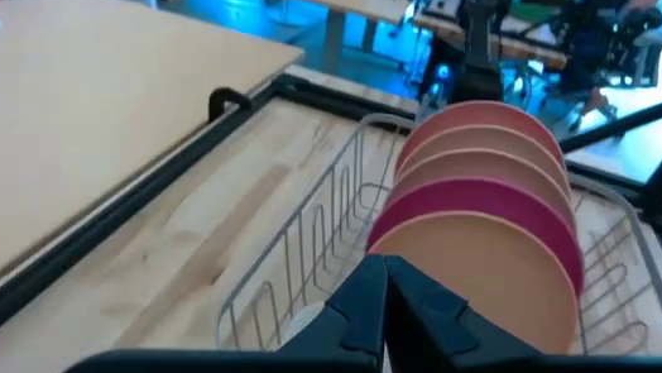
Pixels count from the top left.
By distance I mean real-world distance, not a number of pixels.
The segment joining point [393, 55] and point [105, 187] has a length of 306.6 cm.
Comparing point [393, 55] with point [245, 199], the nearer to the camera is point [245, 199].
Point [105, 187] has a depth from the camera of 55.1 cm.
